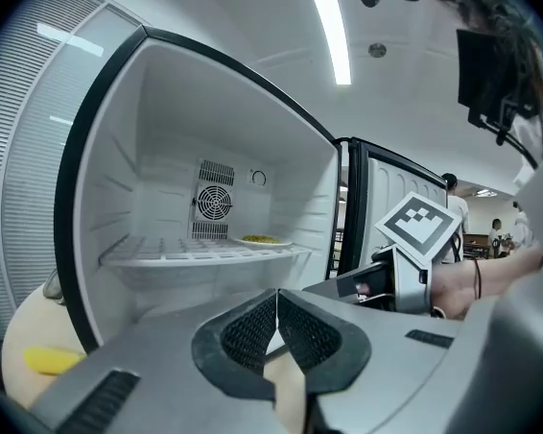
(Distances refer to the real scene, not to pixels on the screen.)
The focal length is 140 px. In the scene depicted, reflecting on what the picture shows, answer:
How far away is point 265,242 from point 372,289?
21.1cm

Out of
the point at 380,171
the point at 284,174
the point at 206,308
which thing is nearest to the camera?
the point at 206,308

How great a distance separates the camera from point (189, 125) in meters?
0.224

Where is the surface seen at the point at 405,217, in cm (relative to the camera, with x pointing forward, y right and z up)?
(11.5, 13.5, -0.1)

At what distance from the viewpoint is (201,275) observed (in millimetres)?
325

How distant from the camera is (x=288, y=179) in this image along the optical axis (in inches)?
15.55

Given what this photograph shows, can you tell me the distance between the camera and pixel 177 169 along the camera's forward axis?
0.909 feet

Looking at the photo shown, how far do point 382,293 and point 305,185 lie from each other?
28.5cm

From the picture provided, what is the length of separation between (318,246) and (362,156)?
0.217m

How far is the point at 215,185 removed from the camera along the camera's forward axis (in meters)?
0.332

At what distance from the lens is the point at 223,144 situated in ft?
1.007

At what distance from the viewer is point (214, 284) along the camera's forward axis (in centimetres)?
34.5

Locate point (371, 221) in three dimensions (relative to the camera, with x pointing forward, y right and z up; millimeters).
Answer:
(272, 214, -9)

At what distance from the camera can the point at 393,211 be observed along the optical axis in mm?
127

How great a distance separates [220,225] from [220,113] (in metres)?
0.245

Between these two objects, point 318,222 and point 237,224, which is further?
point 237,224

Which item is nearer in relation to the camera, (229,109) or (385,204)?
(229,109)

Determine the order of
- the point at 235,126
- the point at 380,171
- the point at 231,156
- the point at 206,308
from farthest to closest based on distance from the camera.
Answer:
the point at 231,156 > the point at 380,171 > the point at 235,126 > the point at 206,308

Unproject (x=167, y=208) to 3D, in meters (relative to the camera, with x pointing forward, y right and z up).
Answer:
(0.272, -0.222, 0.017)

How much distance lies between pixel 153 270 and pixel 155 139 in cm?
27.4

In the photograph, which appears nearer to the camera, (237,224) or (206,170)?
(206,170)

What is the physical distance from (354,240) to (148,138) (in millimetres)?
461

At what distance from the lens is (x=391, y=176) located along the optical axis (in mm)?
279
